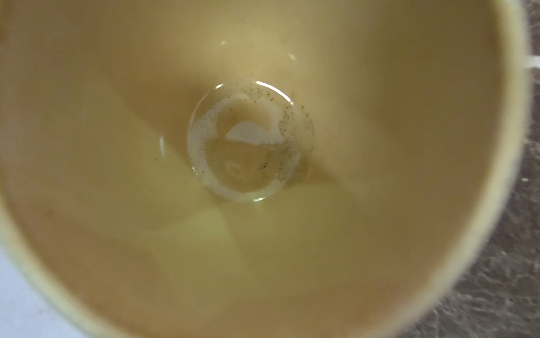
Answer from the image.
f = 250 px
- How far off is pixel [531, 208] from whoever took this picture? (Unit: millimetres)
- 139 mm
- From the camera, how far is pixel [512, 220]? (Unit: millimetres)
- 138 mm
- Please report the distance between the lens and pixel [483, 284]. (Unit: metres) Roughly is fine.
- 0.14 m
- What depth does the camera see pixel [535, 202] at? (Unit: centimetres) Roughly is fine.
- 14 cm
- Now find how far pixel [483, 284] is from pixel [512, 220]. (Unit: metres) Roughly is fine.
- 0.03 m
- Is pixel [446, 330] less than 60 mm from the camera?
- no
